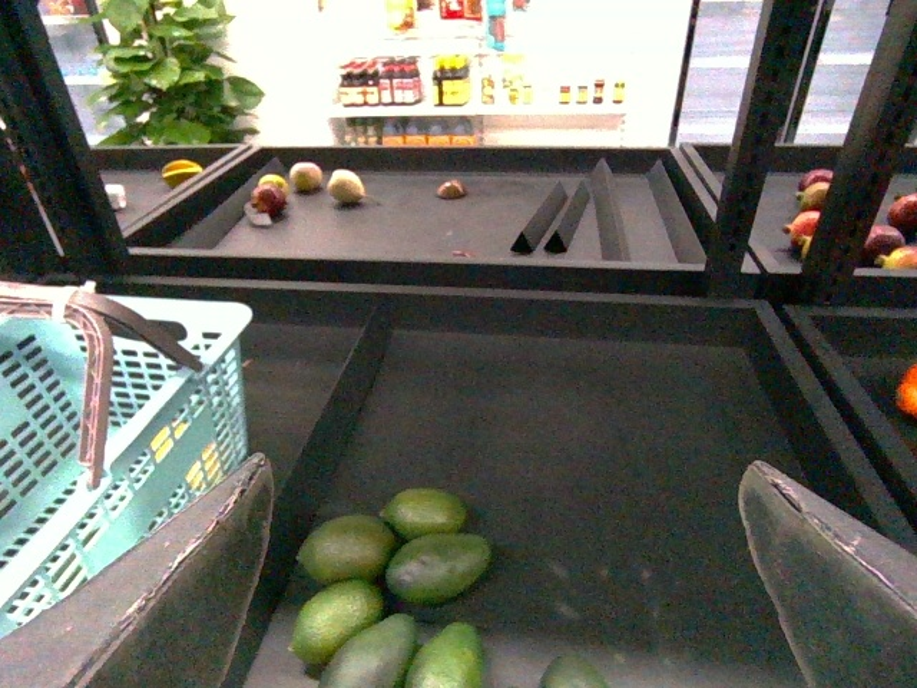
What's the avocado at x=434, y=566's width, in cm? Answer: roughly 6 cm
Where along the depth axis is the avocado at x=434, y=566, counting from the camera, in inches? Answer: The camera is 20 in from the avocado at x=434, y=566.
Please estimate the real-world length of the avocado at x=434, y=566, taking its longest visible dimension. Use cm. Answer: It's 9 cm long.
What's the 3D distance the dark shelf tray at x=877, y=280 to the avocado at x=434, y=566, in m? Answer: Around 0.82 m.
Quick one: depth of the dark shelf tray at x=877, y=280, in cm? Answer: Roughly 88 cm from the viewpoint.
